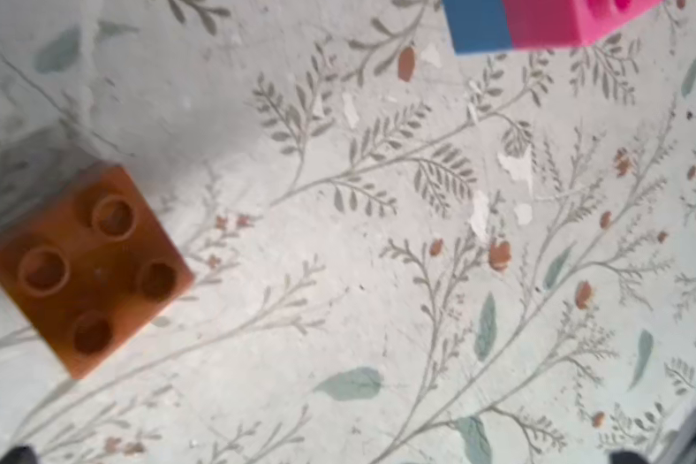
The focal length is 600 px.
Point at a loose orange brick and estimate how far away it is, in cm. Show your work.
Position in the image: (87, 270)
Opposite edges: (44, 206), (142, 327)
Span in pixels = √((142 − 44)² + (327 − 206)²) = 156 px
True span ≈ 3.2 cm
Depth = focal length × true span ÷ span in pixels = 600 × 3.2 ÷ 156 = 12.3 cm
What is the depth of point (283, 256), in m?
0.174
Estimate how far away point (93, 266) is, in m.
0.126
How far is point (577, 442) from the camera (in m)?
0.260
